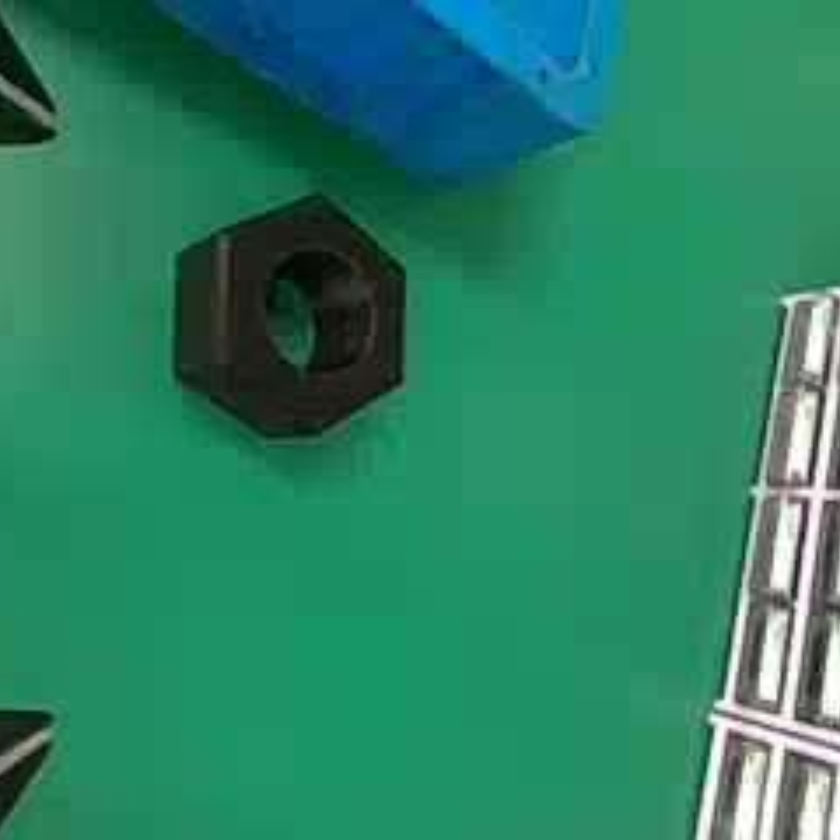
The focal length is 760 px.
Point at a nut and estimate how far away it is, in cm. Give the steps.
Location: (243, 330)
Opposite edges: (288, 204), (288, 435)
Size in pixels = 435 − 204 = 231 px
True size ≈ 9.0 cm
Depth = focal length × true size / size in pixels = 760 × 9.0 / 231 = 29.6 cm
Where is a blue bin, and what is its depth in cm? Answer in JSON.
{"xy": [449, 106], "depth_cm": 32.2}
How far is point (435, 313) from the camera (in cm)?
39.9
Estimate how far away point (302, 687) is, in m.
0.344
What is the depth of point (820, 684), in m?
0.495
